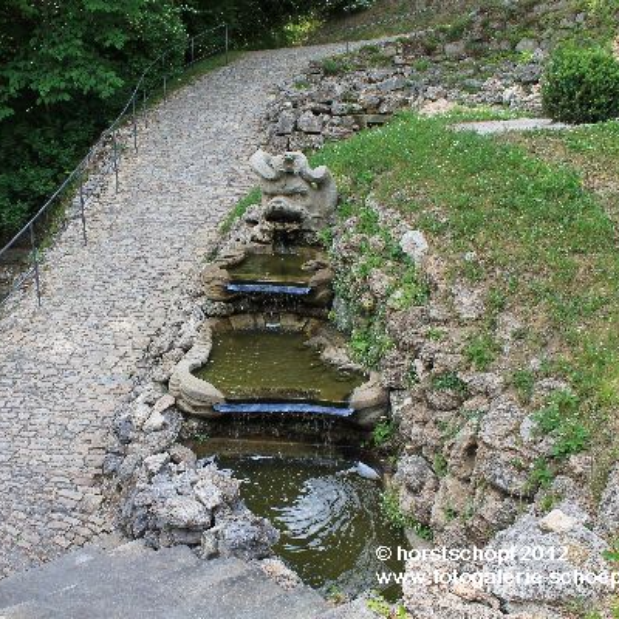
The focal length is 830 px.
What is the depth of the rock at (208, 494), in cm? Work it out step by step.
Edge pixels: (196, 483), (220, 506)
Real size ≈ 29.3 cm
Size in pixels = sqrt((220 - 196)^2 + (506 - 483)^2) = 33 px
Depth = focal length * real size / size in pixels = 830 * 29.3 / 33 = 736.9 cm
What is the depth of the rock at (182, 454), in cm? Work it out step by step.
Edge pixels: (168, 449), (196, 461)
Real size ≈ 30.4 cm
Size in pixels = sqrt((196 - 168)^2 + (461 - 449)^2) = 30 px
Depth = focal length * real size / size in pixels = 830 * 30.4 / 30 = 841.1 cm
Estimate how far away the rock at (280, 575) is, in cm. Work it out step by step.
Edge pixels: (263, 559), (299, 587)
Real size ≈ 35.7 cm
Size in pixels = sqrt((299 - 263)^2 + (587 - 559)^2) = 46 px
Depth = focal length * real size / size in pixels = 830 * 35.7 / 46 = 644.2 cm
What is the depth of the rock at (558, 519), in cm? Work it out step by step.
Edge pixels: (540, 519), (577, 524)
Real size ≈ 23.8 cm
Size in pixels = sqrt((577 - 540)^2 + (524 - 519)^2) = 37 px
Depth = focal length * real size / size in pixels = 830 * 23.8 / 37 = 533.9 cm
